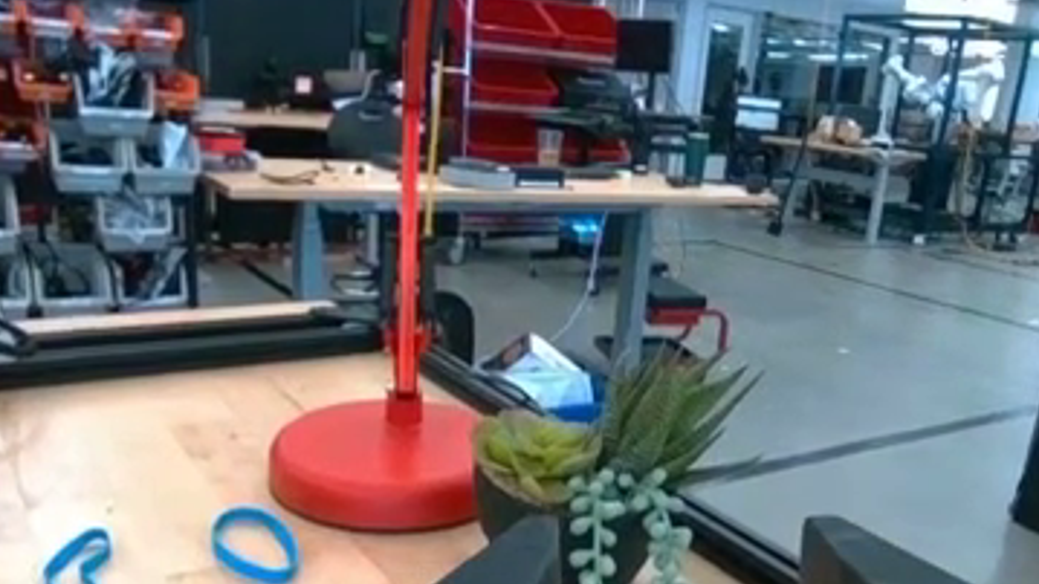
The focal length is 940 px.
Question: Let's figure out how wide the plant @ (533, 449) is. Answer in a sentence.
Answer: A gripper closing on the plant @ (533, 449) needs an opening of about 5.6 cm.

